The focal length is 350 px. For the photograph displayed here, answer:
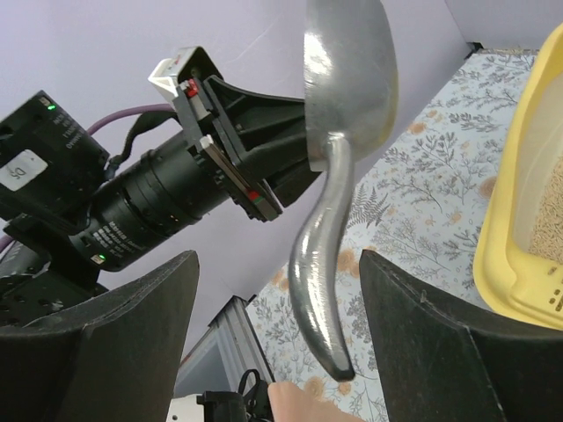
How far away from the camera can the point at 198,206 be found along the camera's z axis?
23.0cm

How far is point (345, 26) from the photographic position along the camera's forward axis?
5.59 inches

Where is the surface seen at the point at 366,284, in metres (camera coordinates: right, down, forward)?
(0.034, 0.028, 0.139)

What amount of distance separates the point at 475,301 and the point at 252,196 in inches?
14.34

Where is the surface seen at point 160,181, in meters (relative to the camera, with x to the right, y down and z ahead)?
(-0.077, -0.021, 0.220)

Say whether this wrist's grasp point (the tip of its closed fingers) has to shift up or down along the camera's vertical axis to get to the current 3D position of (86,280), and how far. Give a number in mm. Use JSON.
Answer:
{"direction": "down", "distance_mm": 26}

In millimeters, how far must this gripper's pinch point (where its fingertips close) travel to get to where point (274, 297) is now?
573

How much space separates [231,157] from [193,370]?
691 mm

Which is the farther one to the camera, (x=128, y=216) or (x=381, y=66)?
(x=128, y=216)

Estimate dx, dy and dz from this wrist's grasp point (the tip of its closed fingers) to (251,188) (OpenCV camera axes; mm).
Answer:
(-17, -35, 64)

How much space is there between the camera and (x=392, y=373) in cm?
10.7

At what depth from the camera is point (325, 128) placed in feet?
0.475

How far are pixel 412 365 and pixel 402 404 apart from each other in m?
0.017

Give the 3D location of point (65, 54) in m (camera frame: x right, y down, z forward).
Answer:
(-0.308, -0.228, 0.487)

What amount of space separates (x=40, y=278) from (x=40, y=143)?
0.090 m

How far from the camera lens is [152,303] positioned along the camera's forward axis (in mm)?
98

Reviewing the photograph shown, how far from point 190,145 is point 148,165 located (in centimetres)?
4.2

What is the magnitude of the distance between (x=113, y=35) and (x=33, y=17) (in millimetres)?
95

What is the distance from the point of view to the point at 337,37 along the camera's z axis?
140 mm

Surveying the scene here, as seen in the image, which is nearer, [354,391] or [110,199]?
[110,199]

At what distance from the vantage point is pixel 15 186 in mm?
191

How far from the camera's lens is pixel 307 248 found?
0.120m

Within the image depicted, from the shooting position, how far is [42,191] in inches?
7.78

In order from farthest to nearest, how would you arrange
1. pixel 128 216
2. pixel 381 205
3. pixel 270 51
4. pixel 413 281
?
pixel 381 205 > pixel 270 51 > pixel 128 216 > pixel 413 281

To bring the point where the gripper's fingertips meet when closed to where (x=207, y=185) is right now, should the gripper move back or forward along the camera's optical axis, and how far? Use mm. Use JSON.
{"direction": "forward", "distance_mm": 71}

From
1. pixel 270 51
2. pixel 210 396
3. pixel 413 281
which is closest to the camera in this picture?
pixel 413 281

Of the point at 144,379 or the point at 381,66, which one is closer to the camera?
the point at 144,379
